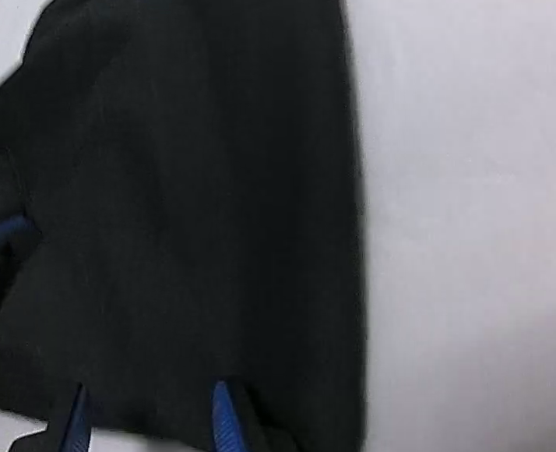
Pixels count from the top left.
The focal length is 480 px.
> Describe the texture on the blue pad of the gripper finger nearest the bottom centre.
It has fine ridges running across it.
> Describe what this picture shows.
A piece of black fabric lies on a plain whitish surface, with dark gripper fingers that have blue pads at the bottom edge.
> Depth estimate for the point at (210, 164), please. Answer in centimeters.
14.2 centimetres
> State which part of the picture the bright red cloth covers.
The cloth is black, not red; it covers the left and middle.
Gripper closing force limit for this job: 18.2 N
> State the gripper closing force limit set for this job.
18.2 N
